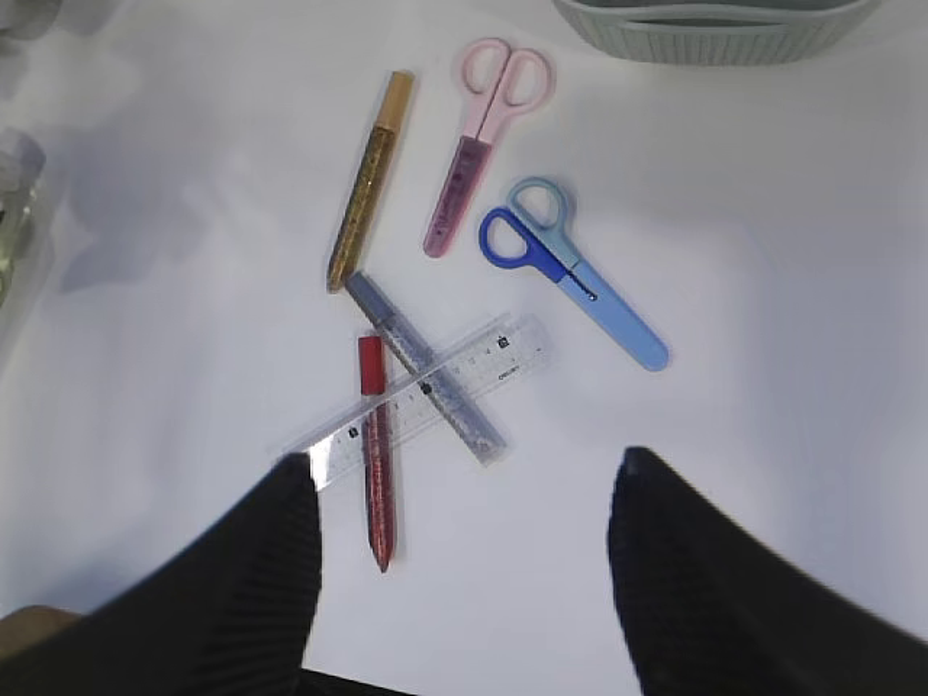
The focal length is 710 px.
Is it a move to the right to line the TCP up with the small pink scissors located at (490, 108)? Write 1 for yes and 0 for no.
1
In the image, to point at the small pink scissors located at (490, 108), up or down for the end effector?
Up
Tell me how far the end effector's fingertips are from the ruler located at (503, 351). I need it in centimetres. Round it. Write numbers in words.
Twenty-six centimetres
What forward distance along the tool axis separates the fingertips from the small pink scissors located at (490, 108) in centimetres? Round it. Write numbers in words.
Thirty-one centimetres
Is the blue scissors located at (553, 254) less than 50 centimetres from the gripper's fingertips? Write 1 for yes and 0 for no.
1
